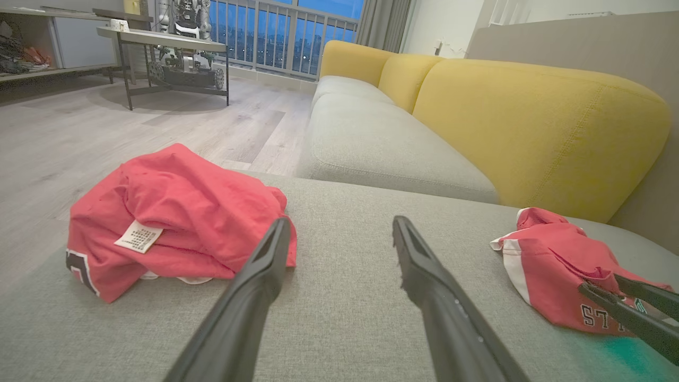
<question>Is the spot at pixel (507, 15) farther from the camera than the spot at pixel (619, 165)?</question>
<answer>Yep</answer>
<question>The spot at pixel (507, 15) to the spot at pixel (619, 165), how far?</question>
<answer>50.4 in</answer>
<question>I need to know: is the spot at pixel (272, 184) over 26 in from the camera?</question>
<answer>Nope</answer>
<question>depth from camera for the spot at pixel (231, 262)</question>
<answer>9.0 in</answer>
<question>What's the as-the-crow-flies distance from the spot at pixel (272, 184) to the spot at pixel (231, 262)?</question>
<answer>7.6 in</answer>
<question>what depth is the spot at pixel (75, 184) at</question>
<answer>34.3 in</answer>
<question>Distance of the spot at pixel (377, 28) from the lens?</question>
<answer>112.9 in</answer>
